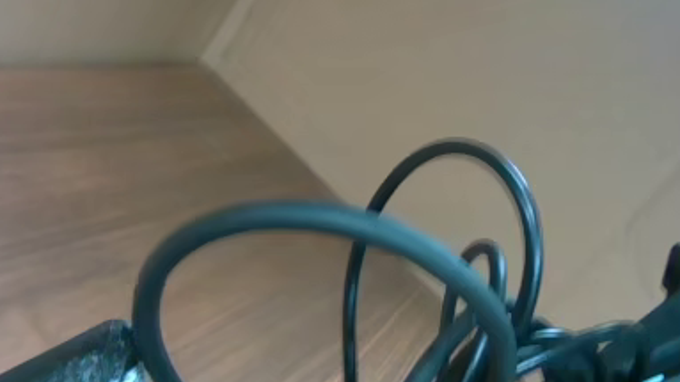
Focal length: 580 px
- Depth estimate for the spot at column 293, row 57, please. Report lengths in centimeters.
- 90.8 centimetres
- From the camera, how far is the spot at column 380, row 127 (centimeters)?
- 86.1 centimetres
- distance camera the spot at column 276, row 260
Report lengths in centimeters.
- 72.6 centimetres
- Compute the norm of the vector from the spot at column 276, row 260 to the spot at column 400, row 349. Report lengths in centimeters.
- 19.0 centimetres
